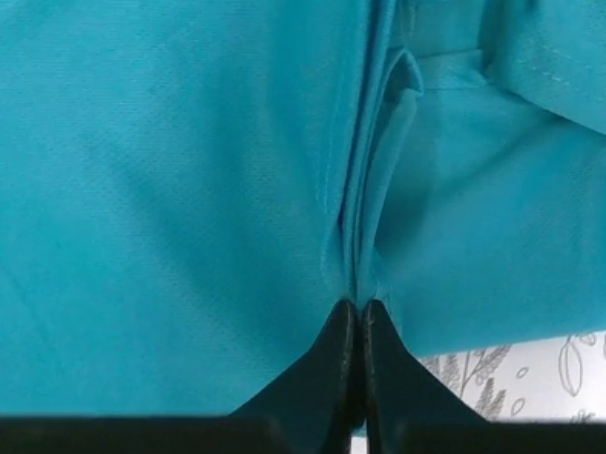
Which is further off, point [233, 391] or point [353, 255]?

point [233, 391]

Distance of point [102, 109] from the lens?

0.187 m

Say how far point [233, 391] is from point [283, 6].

0.120 m

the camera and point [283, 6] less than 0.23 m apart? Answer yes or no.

yes

